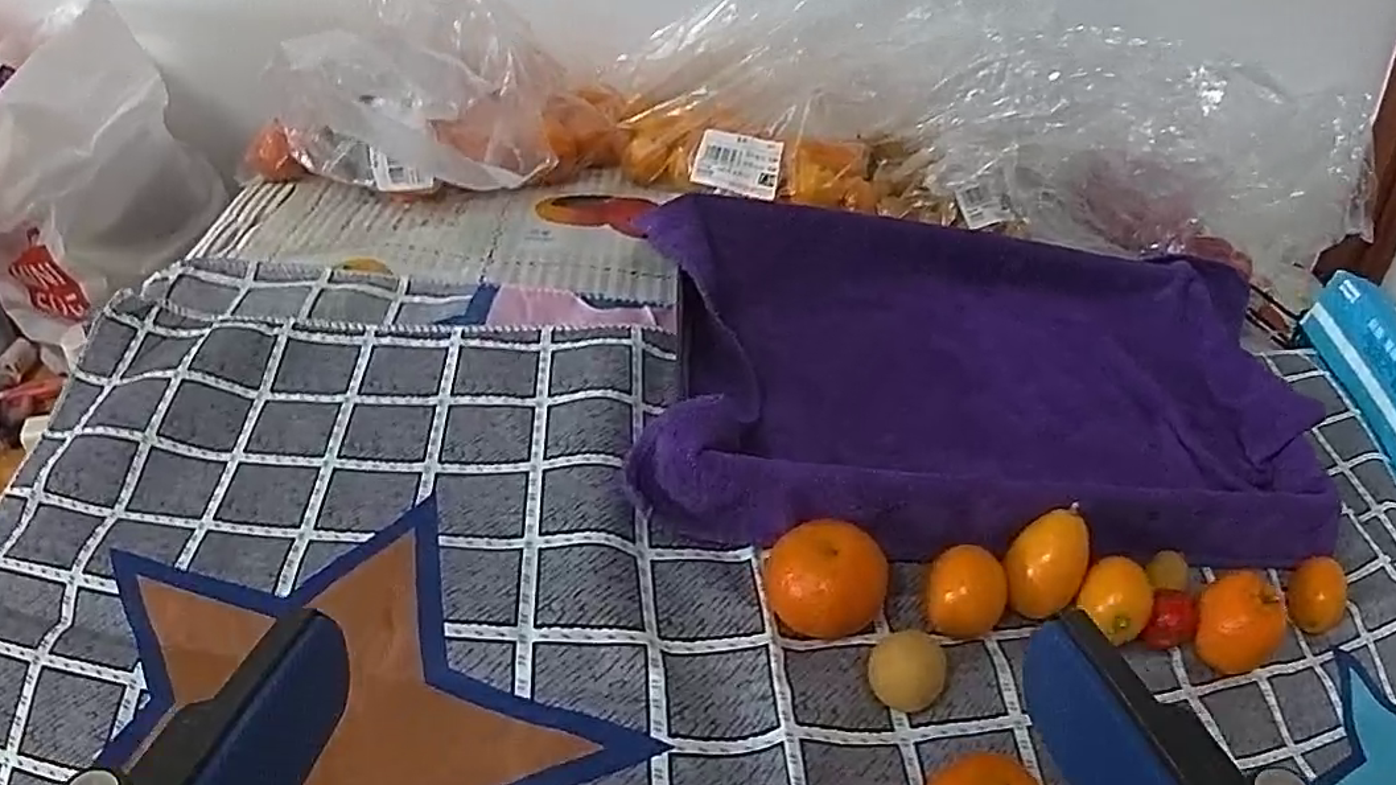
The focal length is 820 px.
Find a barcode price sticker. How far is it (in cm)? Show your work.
Position in the image: (728, 160)
Edges: (693, 155), (781, 173)
Span in the image = sqrt((781 - 693)^2 + (173 - 155)^2) = 90 px
Physical span ≈ 5.7 cm
Distance from the camera = focal length * physical span / span in the image = 820 * 5.7 / 90 = 51.9 cm
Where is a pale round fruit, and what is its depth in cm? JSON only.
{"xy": [904, 668], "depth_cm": 24.1}
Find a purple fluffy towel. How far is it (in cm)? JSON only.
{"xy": [934, 387], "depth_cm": 37.9}
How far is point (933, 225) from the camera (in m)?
0.44
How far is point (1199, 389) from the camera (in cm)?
40.3
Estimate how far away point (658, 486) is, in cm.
28.7
